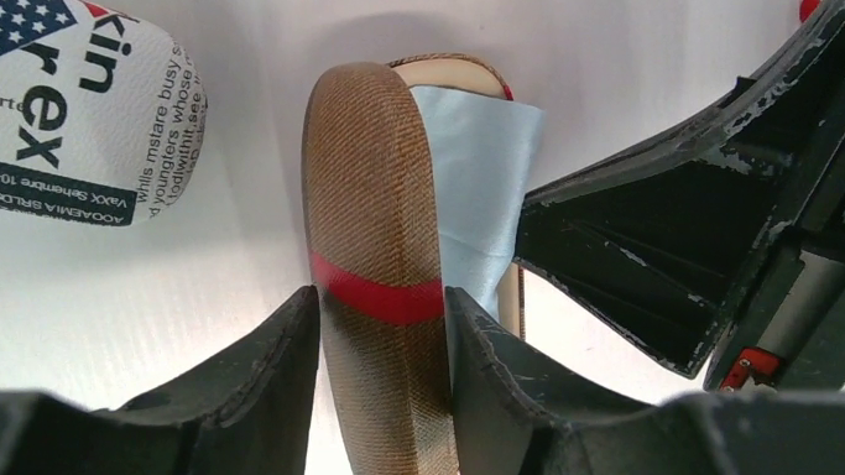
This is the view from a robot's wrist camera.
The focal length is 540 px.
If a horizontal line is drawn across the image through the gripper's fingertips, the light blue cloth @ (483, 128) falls above it.
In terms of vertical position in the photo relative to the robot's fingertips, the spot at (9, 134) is further up.
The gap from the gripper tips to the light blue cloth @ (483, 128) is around 6.8cm.
